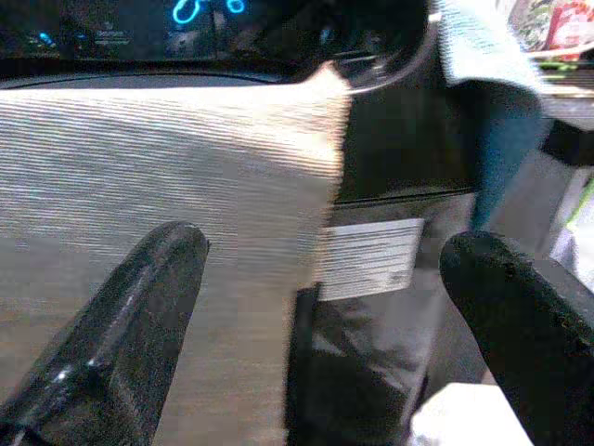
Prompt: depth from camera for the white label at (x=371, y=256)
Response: 193 millimetres

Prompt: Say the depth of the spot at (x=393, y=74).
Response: 170 millimetres

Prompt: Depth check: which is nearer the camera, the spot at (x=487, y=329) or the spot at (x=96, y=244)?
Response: the spot at (x=487, y=329)

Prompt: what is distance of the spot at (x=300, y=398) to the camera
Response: 235 millimetres

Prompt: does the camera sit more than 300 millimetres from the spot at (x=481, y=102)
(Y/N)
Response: N

